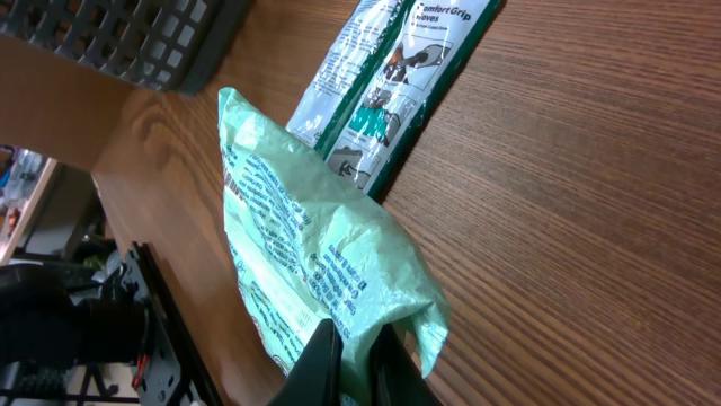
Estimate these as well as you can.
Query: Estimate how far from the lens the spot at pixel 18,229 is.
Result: 156.3 cm
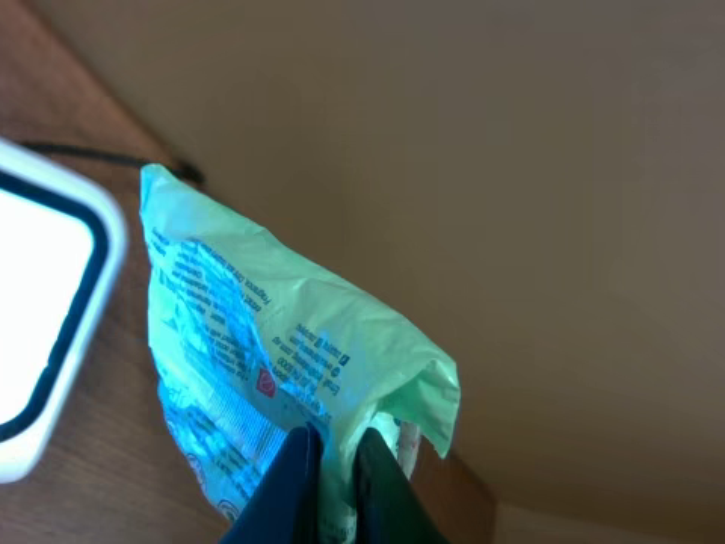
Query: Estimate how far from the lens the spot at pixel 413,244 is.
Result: 29.3 cm
